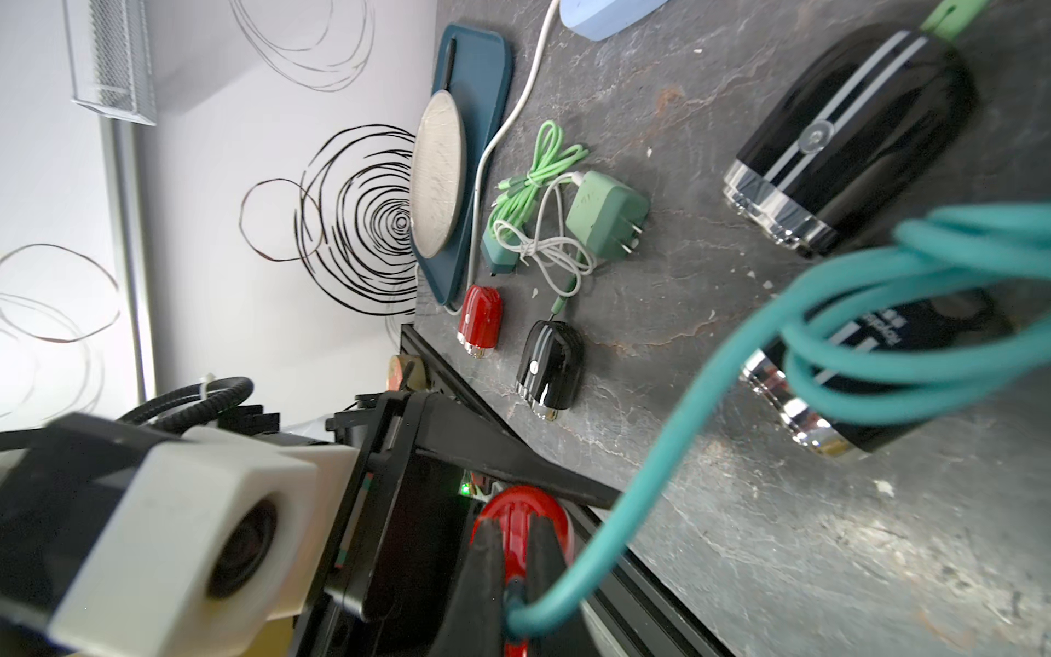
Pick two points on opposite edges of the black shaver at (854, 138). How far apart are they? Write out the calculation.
Actual span ≈ 5.3 cm
Edge pixels: (795, 82), (905, 187)
Apparent span = sqrt((905 - 795)^2 + (187 - 82)^2) = 152 px
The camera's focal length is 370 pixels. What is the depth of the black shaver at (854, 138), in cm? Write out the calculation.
Distance from the camera = focal length * actual span / apparent span = 370 * 5.3 / 152 = 12.9 cm
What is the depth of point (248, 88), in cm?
53.6
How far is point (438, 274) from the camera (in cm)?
54.8
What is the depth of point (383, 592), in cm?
12.3
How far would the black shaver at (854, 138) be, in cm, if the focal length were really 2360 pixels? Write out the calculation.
Distance from the camera = focal length * actual span / apparent span = 2360 * 5.3 / 152 = 82.3 cm
